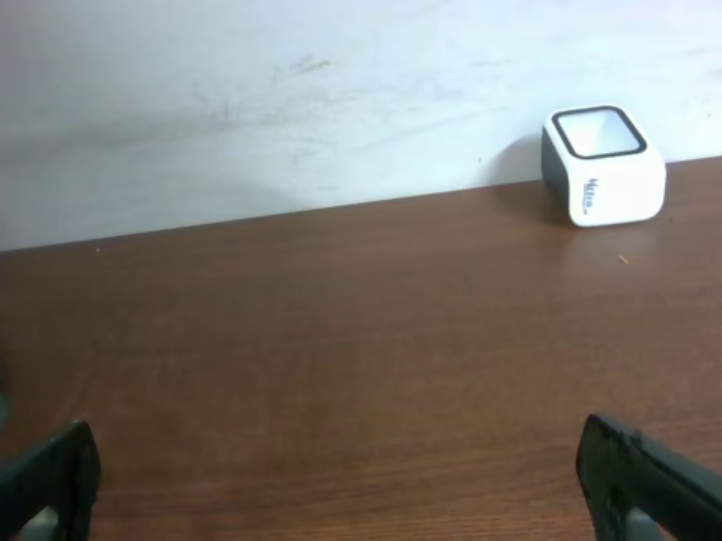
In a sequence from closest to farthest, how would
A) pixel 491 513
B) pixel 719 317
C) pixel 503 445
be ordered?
pixel 491 513
pixel 503 445
pixel 719 317

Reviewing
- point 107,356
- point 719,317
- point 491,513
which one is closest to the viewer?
point 491,513

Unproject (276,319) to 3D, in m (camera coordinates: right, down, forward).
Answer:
(-0.076, 0.044, 0.434)

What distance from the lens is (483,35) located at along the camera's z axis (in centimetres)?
54.0

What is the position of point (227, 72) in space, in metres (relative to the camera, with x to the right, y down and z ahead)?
(-0.155, -0.230, 0.560)

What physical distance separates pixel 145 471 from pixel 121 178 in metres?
0.44

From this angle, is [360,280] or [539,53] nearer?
[360,280]

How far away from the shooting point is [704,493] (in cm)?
6.6

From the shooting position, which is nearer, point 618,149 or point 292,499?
point 292,499

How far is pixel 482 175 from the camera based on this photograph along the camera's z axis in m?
0.62

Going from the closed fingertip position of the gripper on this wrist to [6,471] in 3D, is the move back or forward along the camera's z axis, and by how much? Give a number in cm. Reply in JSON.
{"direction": "back", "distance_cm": 2.6}

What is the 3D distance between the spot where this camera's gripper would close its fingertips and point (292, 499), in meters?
0.21

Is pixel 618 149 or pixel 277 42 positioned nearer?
pixel 618 149

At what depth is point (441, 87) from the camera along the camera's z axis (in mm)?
568

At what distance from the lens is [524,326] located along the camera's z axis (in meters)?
0.38

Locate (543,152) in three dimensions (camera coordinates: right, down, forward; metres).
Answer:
(0.207, -0.134, 0.562)

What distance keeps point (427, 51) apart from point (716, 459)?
0.46 meters

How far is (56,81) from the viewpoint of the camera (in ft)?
1.85

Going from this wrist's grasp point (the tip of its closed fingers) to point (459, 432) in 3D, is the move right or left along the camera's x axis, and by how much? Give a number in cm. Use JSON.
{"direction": "right", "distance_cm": 6.5}

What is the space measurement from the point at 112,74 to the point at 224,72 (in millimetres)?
135

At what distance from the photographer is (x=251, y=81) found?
0.56 m

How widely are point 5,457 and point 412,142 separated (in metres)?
0.51

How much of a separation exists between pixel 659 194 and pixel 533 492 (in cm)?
35.2

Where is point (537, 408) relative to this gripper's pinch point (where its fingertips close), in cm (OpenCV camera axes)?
(11.6, 5.3, 21.6)

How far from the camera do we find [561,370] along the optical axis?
337 mm

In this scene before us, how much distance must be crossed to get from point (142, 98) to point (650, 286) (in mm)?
570

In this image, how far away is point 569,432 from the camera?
11.53 inches
